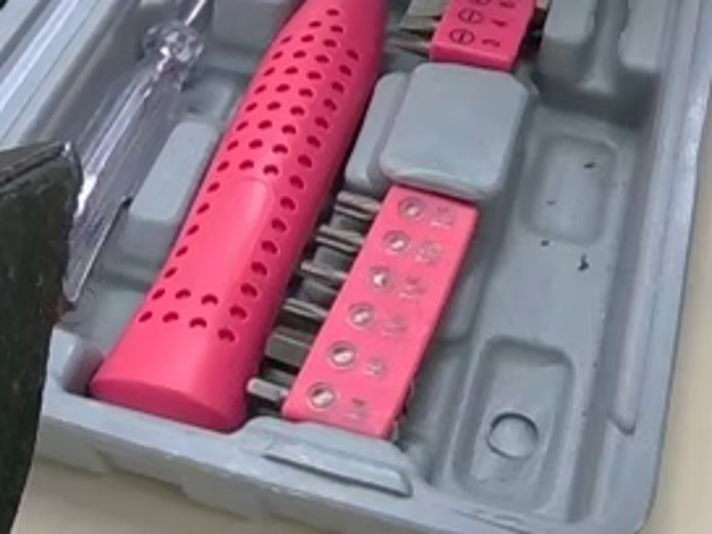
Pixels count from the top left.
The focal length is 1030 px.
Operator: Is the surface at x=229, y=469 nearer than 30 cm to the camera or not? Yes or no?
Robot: Yes
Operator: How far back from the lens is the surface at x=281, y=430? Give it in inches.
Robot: About 5.7 in
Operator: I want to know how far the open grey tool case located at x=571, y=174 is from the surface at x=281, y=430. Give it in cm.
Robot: About 7.8 cm
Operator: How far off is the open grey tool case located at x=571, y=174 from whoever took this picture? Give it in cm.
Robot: About 18.8 cm
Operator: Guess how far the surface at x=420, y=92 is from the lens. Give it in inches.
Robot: About 7.4 in
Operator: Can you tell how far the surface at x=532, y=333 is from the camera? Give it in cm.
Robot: About 16.7 cm
